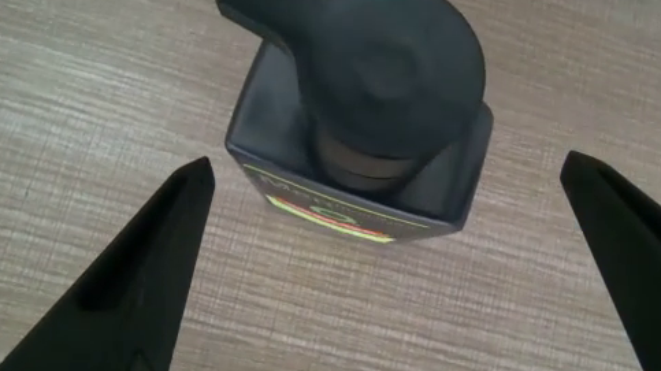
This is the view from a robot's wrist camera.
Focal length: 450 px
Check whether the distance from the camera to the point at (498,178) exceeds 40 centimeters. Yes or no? no
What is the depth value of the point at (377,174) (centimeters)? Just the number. 9.1
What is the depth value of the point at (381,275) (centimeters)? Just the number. 20.8
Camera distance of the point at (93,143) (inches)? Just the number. 8.4
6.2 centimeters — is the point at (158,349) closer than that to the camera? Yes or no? no
